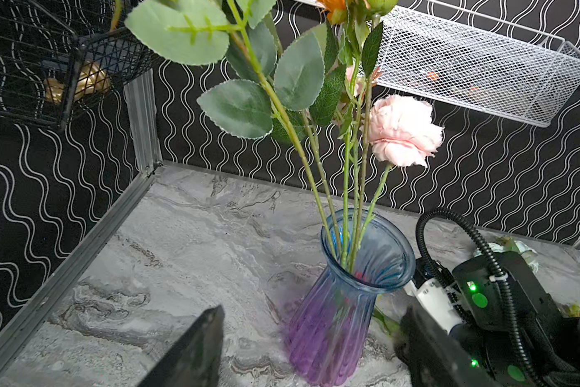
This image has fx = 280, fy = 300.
Q1. To push the pink flower at pixel column 406, row 137 off the farther of the photo's left and right edges, which side of it do I poke, left or right?
A1. Right.

Q2. If you had to point to where the pink flower at pixel column 406, row 137 isn't, would you point left or right of centre?
A2. Left.

Q3. Which side of the photo, top or bottom, should a crop start from so that the pink flower at pixel column 406, row 137 disappears before the purple vase?
A3. Top.

Q4. With pixel rows counted downward from the top edge, which has the smaller row number, the pink flower at pixel column 406, row 137 or the purple vase?
A4. The pink flower.

